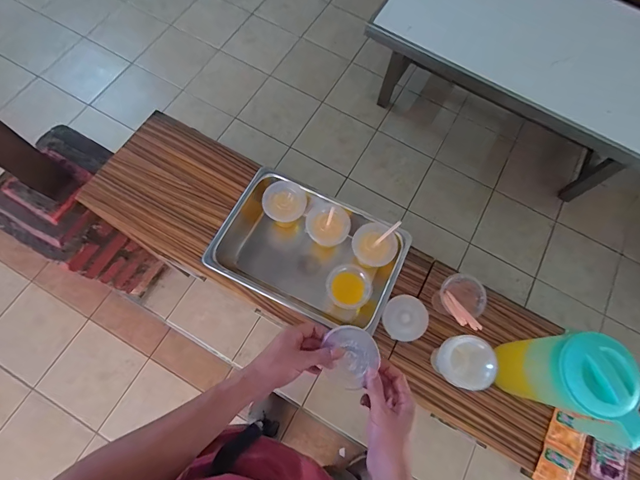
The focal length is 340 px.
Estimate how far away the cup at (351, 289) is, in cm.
70.7
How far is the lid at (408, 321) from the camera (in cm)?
72.5
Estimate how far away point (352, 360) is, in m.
0.523
